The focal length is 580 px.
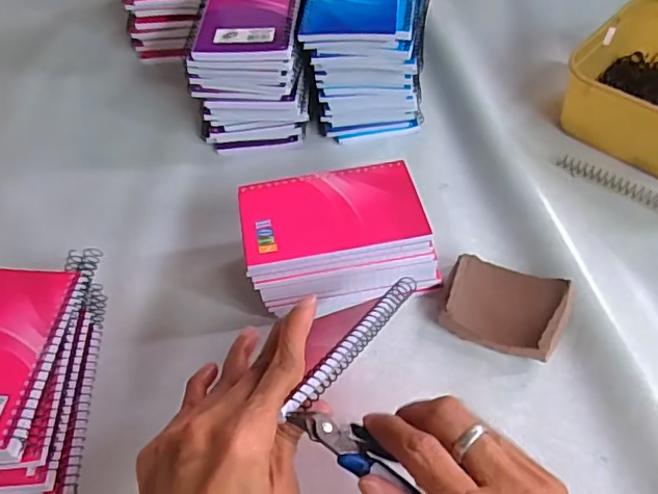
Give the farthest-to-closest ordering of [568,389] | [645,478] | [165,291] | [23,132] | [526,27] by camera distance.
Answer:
[526,27]
[23,132]
[165,291]
[568,389]
[645,478]

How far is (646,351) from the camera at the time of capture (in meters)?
0.406

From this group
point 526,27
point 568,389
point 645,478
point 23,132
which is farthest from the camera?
point 526,27

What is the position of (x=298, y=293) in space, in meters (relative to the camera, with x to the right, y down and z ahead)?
(-0.022, 0.034, 0.418)

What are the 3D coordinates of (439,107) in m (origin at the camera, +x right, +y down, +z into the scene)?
(0.110, -0.139, 0.584)

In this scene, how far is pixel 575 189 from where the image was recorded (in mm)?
511

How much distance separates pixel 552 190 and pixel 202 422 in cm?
38.0

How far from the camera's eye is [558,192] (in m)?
0.507

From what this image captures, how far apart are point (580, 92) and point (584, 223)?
12.4 cm

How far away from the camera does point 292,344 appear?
0.282 m

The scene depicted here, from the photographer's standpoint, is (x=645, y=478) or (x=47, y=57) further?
(x=47, y=57)

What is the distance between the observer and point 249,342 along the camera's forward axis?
334mm

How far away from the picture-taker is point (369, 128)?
57.7 centimetres

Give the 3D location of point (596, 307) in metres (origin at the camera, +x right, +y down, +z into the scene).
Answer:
(0.199, 0.045, 0.430)

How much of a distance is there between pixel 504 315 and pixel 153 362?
26.2 cm

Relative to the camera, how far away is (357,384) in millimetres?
415

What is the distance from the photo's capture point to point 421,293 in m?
0.452

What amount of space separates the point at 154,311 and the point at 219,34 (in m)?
0.242

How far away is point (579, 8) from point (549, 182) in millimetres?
316

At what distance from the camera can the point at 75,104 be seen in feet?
2.037

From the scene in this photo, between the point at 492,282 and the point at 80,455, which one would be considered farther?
the point at 492,282

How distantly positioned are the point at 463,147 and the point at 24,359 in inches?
16.02

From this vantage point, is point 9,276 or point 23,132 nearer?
point 9,276
